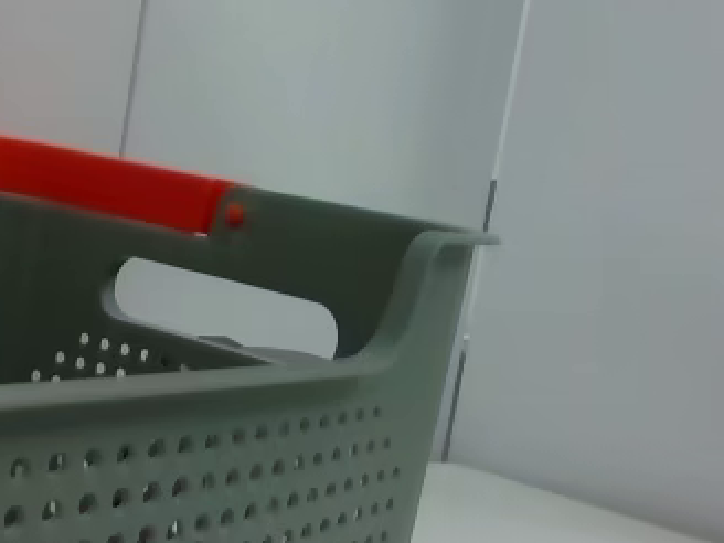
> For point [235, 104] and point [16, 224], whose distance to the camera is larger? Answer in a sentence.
The farther one is point [235, 104].
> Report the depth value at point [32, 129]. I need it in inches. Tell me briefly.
About 23.3 inches from the camera.
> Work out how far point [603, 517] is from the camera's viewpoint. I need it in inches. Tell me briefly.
Approximately 35.8 inches.
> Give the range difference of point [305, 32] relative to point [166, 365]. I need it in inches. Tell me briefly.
8.8 inches farther.
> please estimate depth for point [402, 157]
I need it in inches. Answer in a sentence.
Its depth is about 33.9 inches.
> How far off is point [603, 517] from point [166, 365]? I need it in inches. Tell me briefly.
18.5 inches or so.
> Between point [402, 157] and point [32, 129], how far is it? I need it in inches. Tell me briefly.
About 12.6 inches, straight-line.
